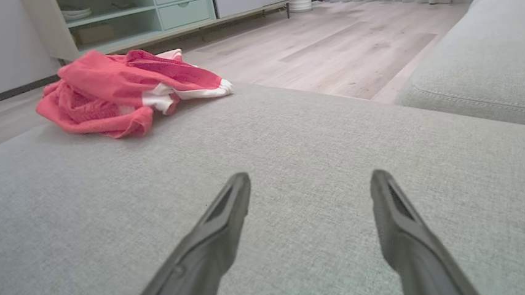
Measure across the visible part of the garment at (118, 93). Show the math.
Physical size: about 24.0 cm
Edges: (42, 95), (230, 92)
Size in pixels = sqrt((230 - 42)^2 + (95 - 92)^2) = 188 px
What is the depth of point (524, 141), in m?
0.280
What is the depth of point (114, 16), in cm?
173.7
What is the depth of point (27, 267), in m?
0.206
